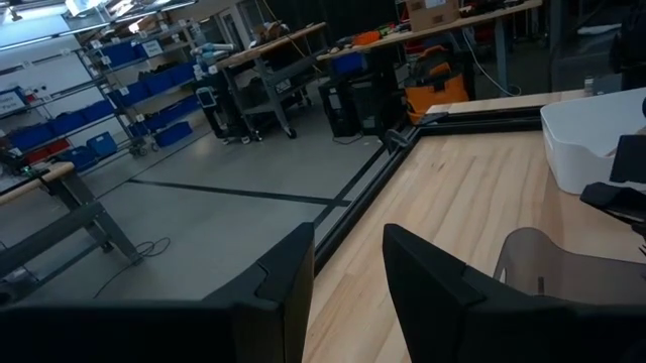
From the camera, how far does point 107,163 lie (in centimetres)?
582.2

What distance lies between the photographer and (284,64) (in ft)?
13.174

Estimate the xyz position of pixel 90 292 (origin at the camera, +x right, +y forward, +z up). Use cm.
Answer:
(-168.3, 231.9, -77.5)

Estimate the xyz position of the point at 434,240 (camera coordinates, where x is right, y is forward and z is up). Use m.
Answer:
(0.150, 0.447, -0.076)

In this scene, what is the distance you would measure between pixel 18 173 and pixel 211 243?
4.366 ft

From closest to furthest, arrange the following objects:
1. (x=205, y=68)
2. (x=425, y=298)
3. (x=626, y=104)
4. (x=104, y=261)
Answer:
1. (x=425, y=298)
2. (x=626, y=104)
3. (x=104, y=261)
4. (x=205, y=68)

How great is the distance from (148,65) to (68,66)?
3.794ft

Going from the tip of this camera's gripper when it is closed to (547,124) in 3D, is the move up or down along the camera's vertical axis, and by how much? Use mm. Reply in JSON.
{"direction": "up", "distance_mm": 103}

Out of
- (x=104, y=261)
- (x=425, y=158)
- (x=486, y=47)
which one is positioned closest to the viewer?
(x=425, y=158)

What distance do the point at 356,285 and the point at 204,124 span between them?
627.7cm

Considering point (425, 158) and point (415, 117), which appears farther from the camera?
point (415, 117)

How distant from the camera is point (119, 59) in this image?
5266 mm

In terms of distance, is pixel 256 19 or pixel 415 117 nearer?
pixel 415 117

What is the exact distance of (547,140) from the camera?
0.463 metres

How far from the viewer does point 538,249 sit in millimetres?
314

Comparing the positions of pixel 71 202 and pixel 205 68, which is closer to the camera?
pixel 71 202

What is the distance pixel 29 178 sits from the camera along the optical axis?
6.379 feet

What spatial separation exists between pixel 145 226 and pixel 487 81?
351.3 centimetres

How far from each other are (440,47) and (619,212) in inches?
111.57

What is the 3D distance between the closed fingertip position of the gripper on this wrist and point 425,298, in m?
0.038

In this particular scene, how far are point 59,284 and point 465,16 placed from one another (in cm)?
380.3

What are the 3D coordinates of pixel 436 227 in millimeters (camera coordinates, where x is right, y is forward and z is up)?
(160, 467, -61)

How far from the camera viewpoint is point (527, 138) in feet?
1.930

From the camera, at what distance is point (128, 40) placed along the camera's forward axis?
530.8cm

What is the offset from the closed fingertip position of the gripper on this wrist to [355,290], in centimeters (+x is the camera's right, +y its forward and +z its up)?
(2.9, 30.5, -11.6)

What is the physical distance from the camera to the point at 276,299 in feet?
0.191

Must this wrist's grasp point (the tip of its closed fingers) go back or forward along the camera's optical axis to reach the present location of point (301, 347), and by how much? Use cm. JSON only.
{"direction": "back", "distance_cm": 2.8}
